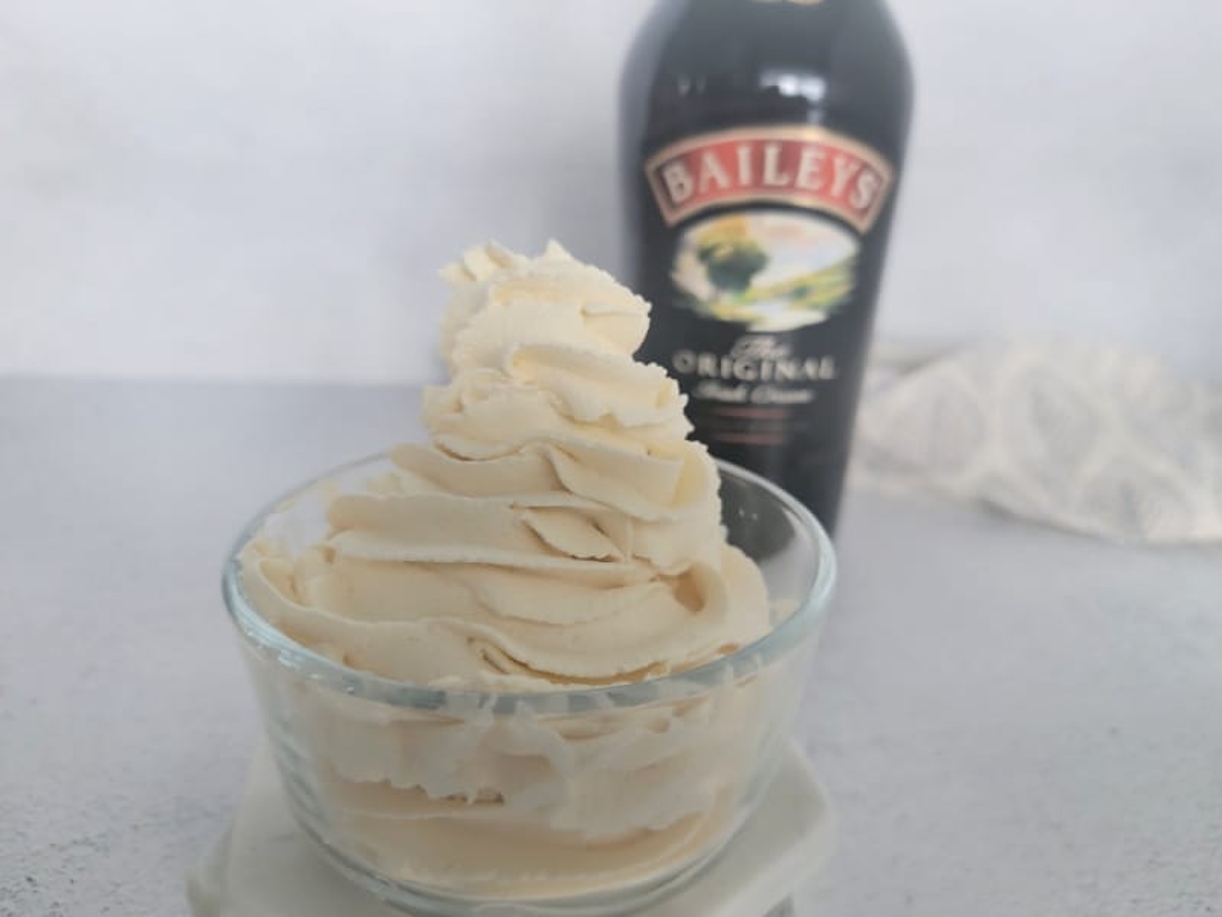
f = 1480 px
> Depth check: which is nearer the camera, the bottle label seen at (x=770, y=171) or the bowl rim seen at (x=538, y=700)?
The bowl rim is in front.
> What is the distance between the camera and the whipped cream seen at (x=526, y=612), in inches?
The depth is 10.0 in.
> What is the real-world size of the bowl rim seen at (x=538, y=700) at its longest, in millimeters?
About 93 mm, I think.
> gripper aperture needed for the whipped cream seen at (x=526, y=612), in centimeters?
Around 9.1 cm, I'd say.
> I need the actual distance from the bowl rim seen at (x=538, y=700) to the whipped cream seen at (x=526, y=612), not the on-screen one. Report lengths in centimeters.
That's roughly 2.8 cm.
